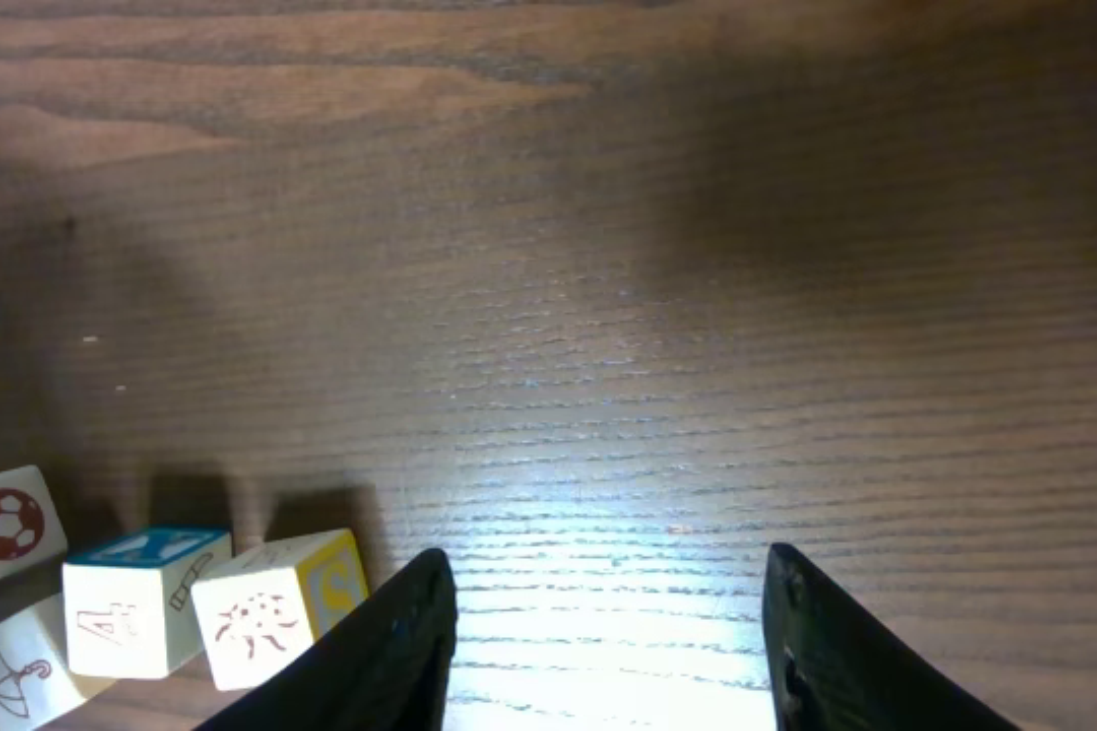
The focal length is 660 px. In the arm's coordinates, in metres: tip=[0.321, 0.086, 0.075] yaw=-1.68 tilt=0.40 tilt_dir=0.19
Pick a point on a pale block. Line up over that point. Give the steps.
Pale block: at (126, 581)
Where the gripper would land: (638, 475)
Offset right in the image ~ -0.134 m
Offset up in the image ~ -0.027 m
Image right, in the arm's axes = (cos(yaw), sin(yaw)) = (cos(-1.68), sin(-1.68)) = (-0.109, -0.994)
Image up, in the arm's axes = (-sin(yaw), cos(yaw)) = (0.994, -0.109)
Move = offset right * image right + offset up * image up = -0.134 * (-0.109, -0.994) + (-0.027) * (0.994, -0.109) = (-0.012, 0.136) m
New position = tip + move = (0.321, 0.086) + (-0.012, 0.136) = (0.309, 0.222) m
Length of the move = sqrt((-0.012)**2 + 0.136**2) = 0.137 m
Lined up before moving (within 0.02 m)? 0.137 >= 0.02, so no
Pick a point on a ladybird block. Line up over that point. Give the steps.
Ladybird block: at (9, 537)
Where the gripper would land: (638, 475)
Offset right in the image ~ -0.185 m
Offset up in the image ~ -0.021 m
Image right, in the arm's axes = (cos(yaw), sin(yaw)) = (cos(-1.68), sin(-1.68)) = (-0.109, -0.994)
Image up, in the arm's axes = (-sin(yaw), cos(yaw)) = (0.994, -0.109)
Move = offset right * image right + offset up * image up = -0.185 * (-0.109, -0.994) + (-0.021) * (0.994, -0.109) = (-0.001, 0.186) m
New position = tip + move = (0.321, 0.086) + (-0.001, 0.186) = (0.320, 0.272) m
Length of the move = sqrt((-0.001)**2 + 0.186**2) = 0.186 m
Lined up before moving (within 0.02 m)? 0.186 >= 0.02, so no
